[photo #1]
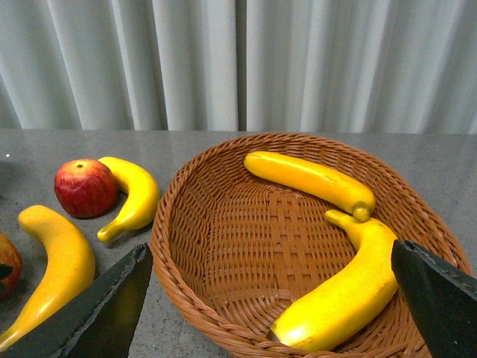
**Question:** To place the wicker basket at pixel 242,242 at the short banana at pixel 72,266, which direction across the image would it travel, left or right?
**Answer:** left

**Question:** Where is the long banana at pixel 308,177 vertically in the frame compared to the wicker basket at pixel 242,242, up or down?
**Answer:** up

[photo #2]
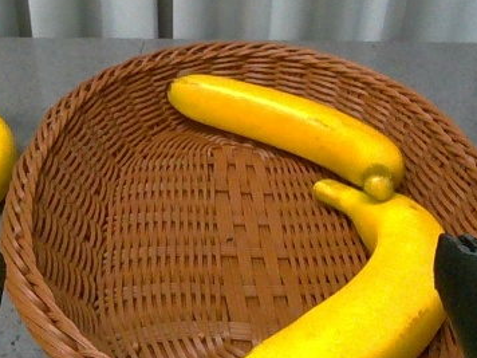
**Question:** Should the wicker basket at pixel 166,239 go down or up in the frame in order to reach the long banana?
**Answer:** up

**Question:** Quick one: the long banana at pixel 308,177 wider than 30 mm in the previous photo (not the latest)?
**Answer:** yes

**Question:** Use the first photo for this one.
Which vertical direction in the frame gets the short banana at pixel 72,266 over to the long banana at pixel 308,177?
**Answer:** up

